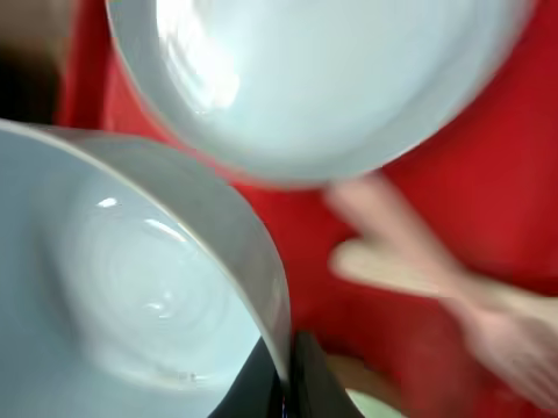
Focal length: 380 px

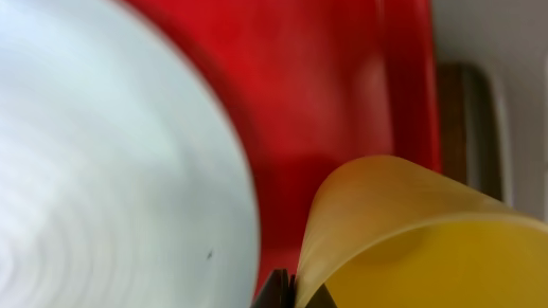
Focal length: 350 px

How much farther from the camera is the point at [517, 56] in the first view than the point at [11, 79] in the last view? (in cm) 6 centimeters
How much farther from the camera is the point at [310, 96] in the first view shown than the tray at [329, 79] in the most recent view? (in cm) 4 centimeters
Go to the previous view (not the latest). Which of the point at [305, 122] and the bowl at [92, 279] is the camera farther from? the point at [305, 122]
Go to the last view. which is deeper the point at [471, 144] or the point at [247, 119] the point at [471, 144]
